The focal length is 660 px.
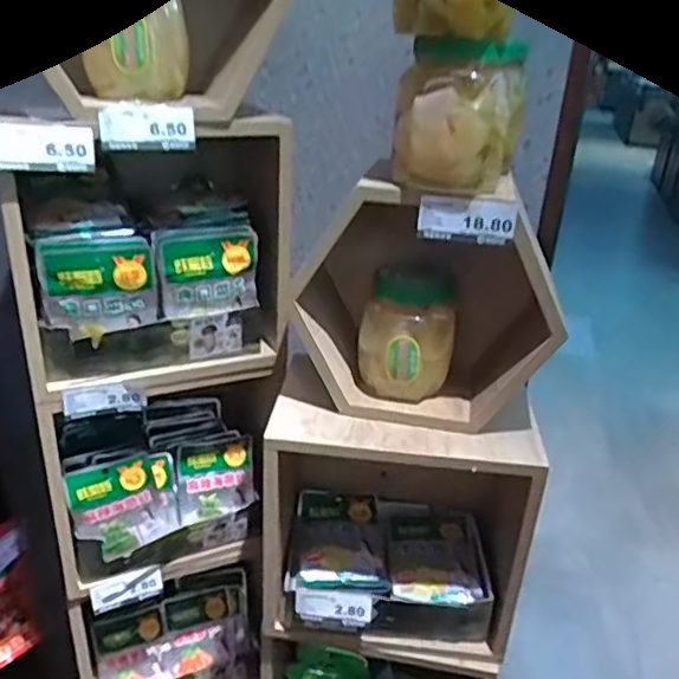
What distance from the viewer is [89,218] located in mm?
703

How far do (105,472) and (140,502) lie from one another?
6.0cm

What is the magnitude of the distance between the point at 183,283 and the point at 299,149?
0.880 ft

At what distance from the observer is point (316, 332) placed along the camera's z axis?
2.327 ft

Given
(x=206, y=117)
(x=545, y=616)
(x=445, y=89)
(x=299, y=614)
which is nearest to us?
(x=445, y=89)

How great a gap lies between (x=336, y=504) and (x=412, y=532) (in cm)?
11.2

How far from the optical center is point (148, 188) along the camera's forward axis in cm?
84.8

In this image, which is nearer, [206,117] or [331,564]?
[206,117]

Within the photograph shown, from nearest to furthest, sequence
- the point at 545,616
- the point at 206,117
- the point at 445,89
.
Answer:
1. the point at 445,89
2. the point at 206,117
3. the point at 545,616

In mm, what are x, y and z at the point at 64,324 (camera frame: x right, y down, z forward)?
(-293, -16, 703)

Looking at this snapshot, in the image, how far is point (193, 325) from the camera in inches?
30.00

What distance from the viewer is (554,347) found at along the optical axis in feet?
2.106

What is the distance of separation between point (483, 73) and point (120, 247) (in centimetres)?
39.5

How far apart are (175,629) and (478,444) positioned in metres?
0.639

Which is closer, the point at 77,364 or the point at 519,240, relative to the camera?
the point at 519,240

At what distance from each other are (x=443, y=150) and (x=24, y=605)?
3.107 ft

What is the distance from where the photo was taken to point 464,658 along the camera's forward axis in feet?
2.608

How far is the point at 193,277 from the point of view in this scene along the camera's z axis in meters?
0.735

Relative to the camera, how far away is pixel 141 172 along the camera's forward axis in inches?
33.00

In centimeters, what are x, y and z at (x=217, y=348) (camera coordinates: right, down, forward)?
(-14.7, 1.1, 79.1)

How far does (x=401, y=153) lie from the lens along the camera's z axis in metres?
0.606

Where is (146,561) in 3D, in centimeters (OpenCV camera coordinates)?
(-25.8, 29.6, 88.0)

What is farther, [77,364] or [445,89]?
[77,364]
